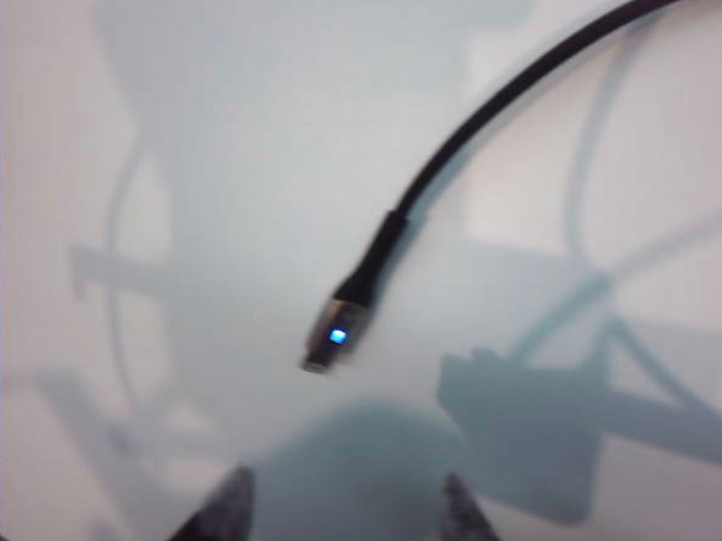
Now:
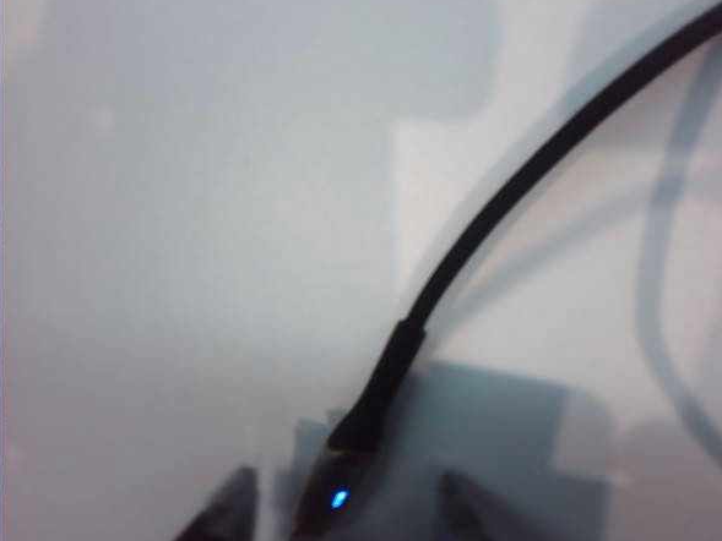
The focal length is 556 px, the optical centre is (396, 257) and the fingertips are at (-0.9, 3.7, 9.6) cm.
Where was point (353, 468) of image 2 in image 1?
[350, 315]
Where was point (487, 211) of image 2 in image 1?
[456, 136]
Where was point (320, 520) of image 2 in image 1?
[325, 353]
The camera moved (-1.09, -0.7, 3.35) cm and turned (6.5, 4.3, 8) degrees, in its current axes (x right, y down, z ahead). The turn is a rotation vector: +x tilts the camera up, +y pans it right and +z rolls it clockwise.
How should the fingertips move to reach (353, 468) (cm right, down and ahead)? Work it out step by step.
In image 1: (350, 315)
Lens distortion: small
Without the rotation = (350, 315) rotated by (-6.5, -4.3, -8) degrees = (320, 389)
Disparity in y = 389 - 468 = -79 px
Pixels from centre = 389 - 257 = 132 px
Depth = (focal length × move down - pixels from centre × move ahead) / disparity = (556 × (-0.7) - 132 × 3.35) / (-79) = (-389.2 - 442.2) / (-79) = -831.4 / (-79) = 10.5 cm
Right of the camera = (x - centre x) × depth / focal length = (353 - 396) × 10.5 / 556 = -0.8 cm
Down from the camera = (y - centre y) × depth / focal length = (468 - 257) × 10.5 / 556 = 4.0 cm
From the fingertips = (right, down, depth) - fingertips = (-0.8, 4.0, 10.5) - (-0.9, 3.7, 9.6) = (0.1, 0.3, 0.9) cm
If I closed now, would that point be between the fingertips? maybe
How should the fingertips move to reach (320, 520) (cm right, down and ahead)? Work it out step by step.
In image 1: (325, 353)
Lens distortion: small
Without the rotation = (325, 353) rotated by (-6.5, -4.3, -8) degrees = (299, 433)
Disparity in y = 433 - 520 = -87 px
Pixels from centre = 433 - 257 = 176 px
Depth = (focal length × move down - pixels from centre × move ahead) / disparity = (556 × (-0.7) - 176 × 3.35) / (-87) = (-389.2 - 589.6) / (-87) = -978.8 / (-87) = 11.3 cm
Right of the camera = (x - centre x) × depth / focal length = (320 - 396) × 11.3 / 556 = -1.5 cm
Down from the camera = (y - centre y) × depth / focal length = (520 - 257) × 11.3 / 556 = 5.3 cm
From the fingertips = (right, down, depth) - fingertips = (-1.5, 5.3, 11.3) - (-0.9, 3.7, 9.6) = (-0.6, 1.6, 1.7) cm
If I closed now, would that point be between the fingertips? no
